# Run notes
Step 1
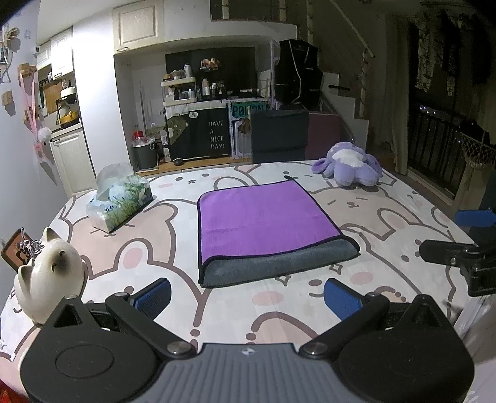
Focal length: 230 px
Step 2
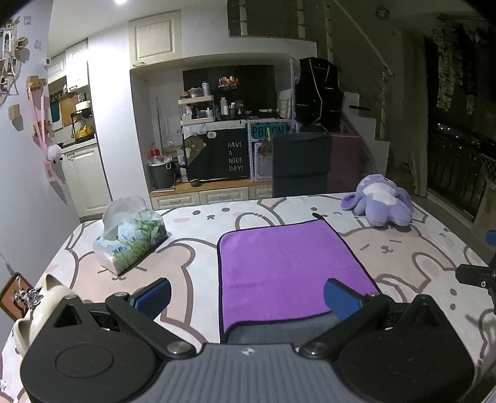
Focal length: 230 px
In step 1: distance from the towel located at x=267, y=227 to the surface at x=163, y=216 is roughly 25 cm
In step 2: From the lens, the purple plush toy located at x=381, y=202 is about 56 cm away.
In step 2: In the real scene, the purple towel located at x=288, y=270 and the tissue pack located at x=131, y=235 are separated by 34 cm, point to point.
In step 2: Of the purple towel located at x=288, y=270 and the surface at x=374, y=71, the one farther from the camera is the surface at x=374, y=71.
